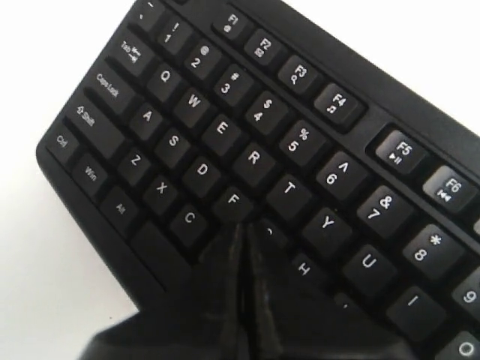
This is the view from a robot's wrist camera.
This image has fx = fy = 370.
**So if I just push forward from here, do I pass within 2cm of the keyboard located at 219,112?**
no

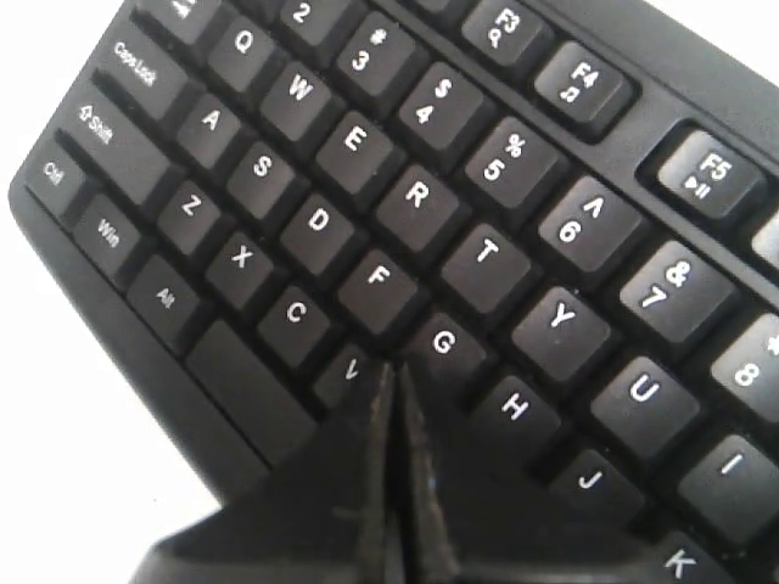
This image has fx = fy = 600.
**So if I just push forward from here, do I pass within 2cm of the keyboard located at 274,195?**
no

